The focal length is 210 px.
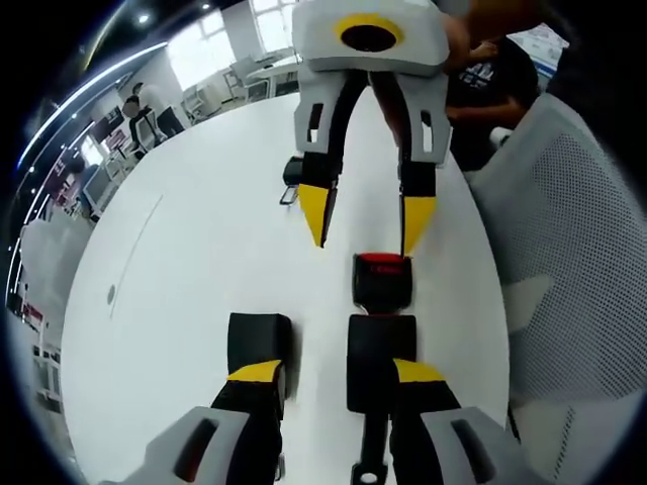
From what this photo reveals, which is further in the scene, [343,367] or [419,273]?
[419,273]

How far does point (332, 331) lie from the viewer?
17.8cm

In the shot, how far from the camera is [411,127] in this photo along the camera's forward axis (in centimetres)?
11.0

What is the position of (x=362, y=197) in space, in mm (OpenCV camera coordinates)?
(37, -67, 248)

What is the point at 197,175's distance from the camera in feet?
1.117

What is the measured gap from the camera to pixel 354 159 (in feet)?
0.945

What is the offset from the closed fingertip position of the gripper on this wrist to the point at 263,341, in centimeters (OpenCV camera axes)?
(-5.7, 0.9, 3.5)

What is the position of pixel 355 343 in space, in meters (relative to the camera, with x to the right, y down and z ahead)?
(0.017, 0.063, 0.142)

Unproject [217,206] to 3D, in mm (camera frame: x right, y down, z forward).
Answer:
(-168, -70, 279)

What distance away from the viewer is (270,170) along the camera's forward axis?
11.87 inches

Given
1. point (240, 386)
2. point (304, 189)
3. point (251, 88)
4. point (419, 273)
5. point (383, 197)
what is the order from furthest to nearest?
point (251, 88)
point (383, 197)
point (419, 273)
point (304, 189)
point (240, 386)

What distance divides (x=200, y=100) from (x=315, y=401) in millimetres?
4424

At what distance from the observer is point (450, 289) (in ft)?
0.592

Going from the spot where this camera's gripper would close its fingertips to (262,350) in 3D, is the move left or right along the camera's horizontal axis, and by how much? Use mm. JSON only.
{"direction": "left", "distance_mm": 57}

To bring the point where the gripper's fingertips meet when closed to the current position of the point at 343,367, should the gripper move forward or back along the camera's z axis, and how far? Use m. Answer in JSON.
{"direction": "forward", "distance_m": 0.046}

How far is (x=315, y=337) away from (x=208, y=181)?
32.1cm

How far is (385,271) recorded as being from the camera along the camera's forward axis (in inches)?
6.56

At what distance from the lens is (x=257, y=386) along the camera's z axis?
76 millimetres

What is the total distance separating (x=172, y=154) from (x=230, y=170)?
35.4 cm

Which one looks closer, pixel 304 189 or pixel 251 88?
pixel 304 189

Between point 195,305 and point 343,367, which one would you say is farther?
point 195,305

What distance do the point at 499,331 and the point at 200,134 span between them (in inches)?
30.14

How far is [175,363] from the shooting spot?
172 mm

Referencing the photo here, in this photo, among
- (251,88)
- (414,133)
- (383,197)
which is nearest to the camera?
(414,133)

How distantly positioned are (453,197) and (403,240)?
0.148m

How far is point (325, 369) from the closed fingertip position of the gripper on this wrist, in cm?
6.1

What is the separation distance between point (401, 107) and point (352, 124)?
27.4 cm
